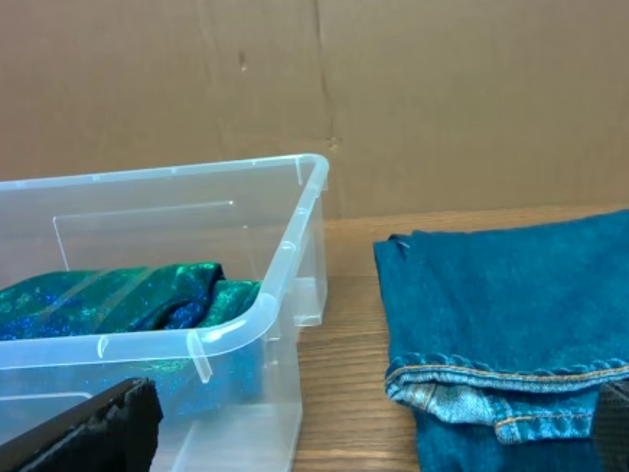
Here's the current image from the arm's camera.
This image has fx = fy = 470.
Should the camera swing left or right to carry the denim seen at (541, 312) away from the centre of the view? left
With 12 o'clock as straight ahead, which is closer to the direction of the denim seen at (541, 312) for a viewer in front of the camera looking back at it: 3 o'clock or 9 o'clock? 9 o'clock
